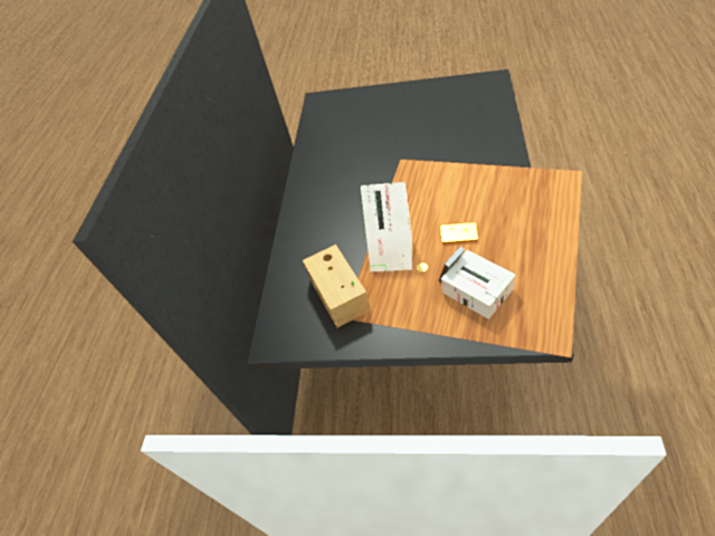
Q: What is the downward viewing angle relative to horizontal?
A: roughly 51 degrees
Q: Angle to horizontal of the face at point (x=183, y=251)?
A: roughly 90 degrees
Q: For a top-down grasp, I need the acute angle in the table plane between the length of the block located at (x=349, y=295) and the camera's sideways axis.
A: roughly 64 degrees
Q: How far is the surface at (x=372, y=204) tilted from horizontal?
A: roughly 62 degrees
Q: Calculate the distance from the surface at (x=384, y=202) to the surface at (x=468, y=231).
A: roughly 20 cm
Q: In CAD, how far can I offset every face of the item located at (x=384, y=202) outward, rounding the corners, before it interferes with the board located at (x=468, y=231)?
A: roughly 6 cm
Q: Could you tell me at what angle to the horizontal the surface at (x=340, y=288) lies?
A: roughly 1 degree
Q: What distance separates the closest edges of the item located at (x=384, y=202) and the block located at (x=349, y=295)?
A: roughly 4 cm
